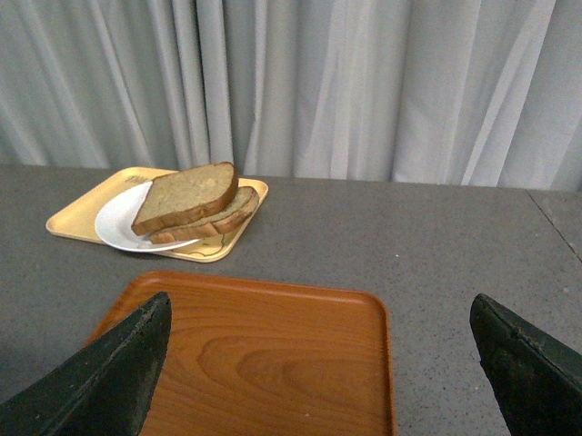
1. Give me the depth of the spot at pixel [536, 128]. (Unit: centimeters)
57.0 cm
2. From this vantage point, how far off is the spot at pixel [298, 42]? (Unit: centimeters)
56.1 cm
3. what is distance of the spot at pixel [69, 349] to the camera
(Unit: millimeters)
380 mm
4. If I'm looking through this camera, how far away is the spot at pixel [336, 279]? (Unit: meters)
0.460 m
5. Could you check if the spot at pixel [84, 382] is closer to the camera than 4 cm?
no
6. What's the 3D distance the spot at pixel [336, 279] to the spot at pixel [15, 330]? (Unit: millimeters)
374 mm
